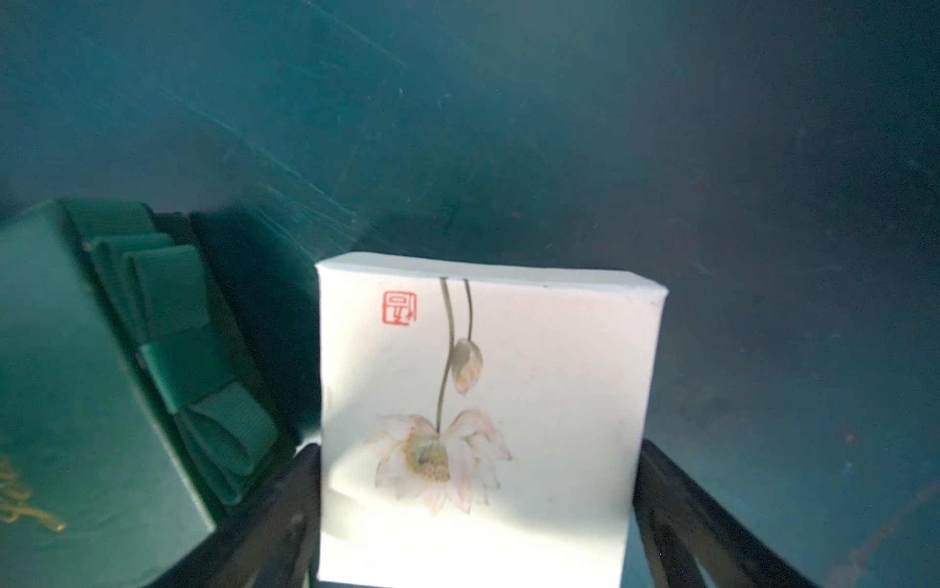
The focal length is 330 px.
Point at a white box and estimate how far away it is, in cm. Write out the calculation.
Pixel: (494, 503)
Opposite edges: (322, 416), (641, 439)
Apparent size = √((641 − 322)² + (439 − 416)²) = 320 px
Actual size ≈ 7.8 cm
Distance from the camera = focal length × actual size / apparent size = 330 × 7.8 / 320 = 8.0 cm
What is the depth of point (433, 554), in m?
0.083
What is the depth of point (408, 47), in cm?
9.5
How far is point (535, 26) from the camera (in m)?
0.094
